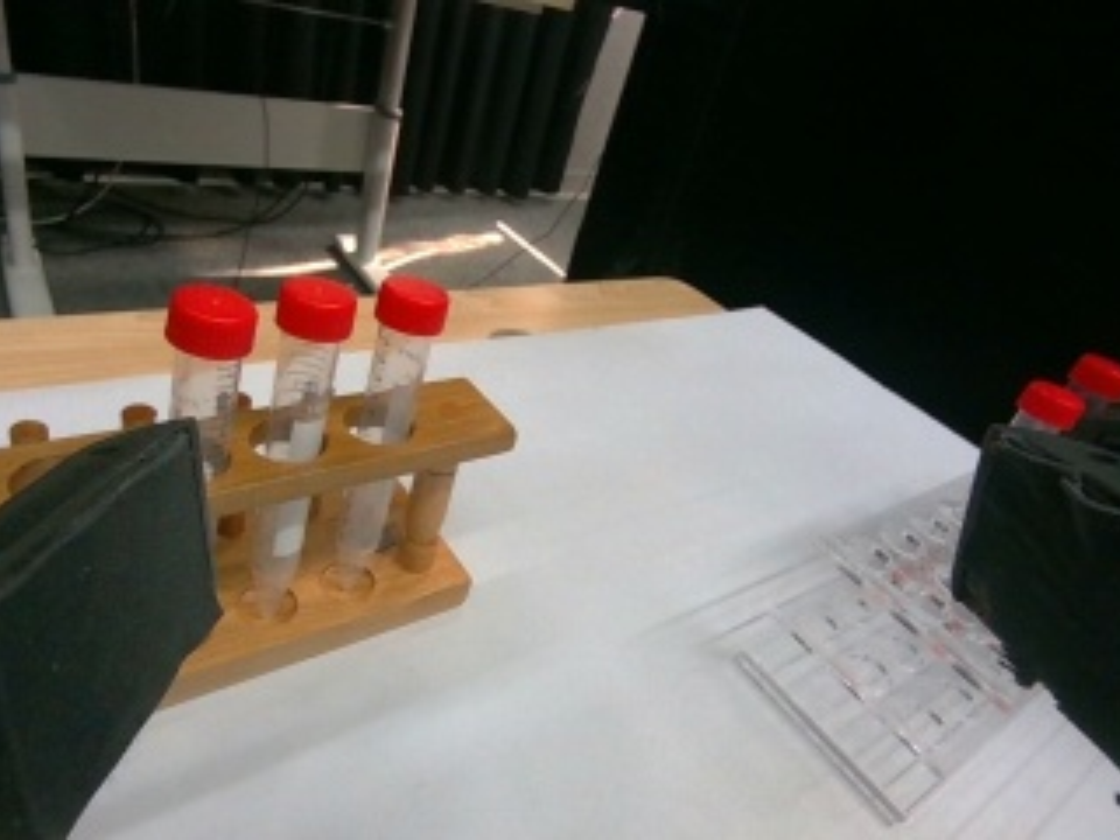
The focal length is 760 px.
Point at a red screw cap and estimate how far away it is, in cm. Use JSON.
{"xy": [411, 299], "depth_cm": 21.5}
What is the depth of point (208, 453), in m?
0.202
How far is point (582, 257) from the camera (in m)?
1.630
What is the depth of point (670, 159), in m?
1.480
